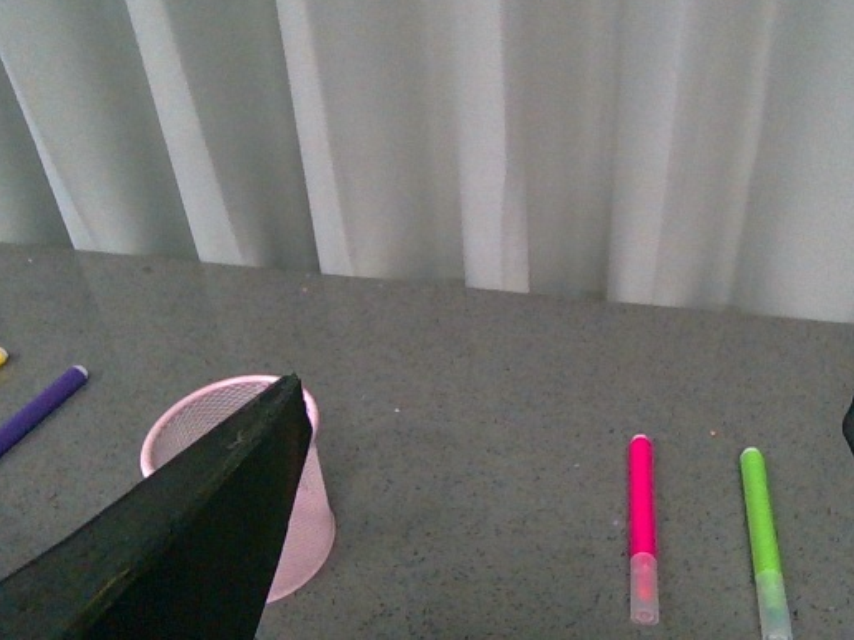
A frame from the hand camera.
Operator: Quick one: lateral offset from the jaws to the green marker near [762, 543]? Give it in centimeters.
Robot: right 14.0 cm
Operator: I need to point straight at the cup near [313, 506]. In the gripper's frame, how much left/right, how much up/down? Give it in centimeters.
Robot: left 12.5 cm, down 25.1 cm
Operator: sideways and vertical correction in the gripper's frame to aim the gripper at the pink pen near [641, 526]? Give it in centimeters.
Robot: right 7.0 cm, down 28.0 cm
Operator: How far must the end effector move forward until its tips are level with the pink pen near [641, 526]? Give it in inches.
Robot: 7.5 in
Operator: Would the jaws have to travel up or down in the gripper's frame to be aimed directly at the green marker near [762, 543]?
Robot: down
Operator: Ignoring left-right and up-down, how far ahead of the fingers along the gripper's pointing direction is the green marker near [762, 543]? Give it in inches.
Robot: 6.9 in
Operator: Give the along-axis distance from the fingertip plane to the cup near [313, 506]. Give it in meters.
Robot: 0.180 m
